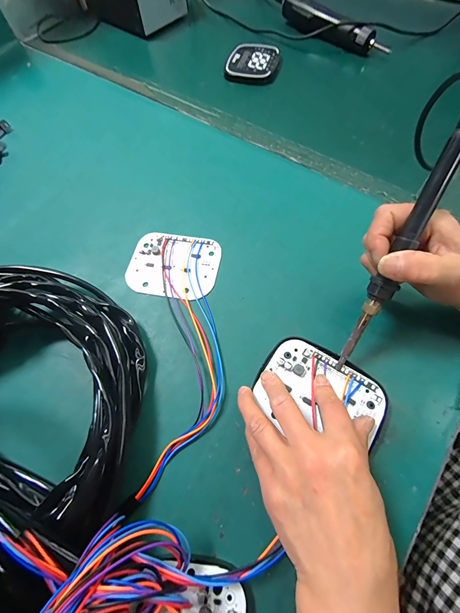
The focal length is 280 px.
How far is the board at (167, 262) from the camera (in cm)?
31.9
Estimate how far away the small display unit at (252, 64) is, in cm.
49.2
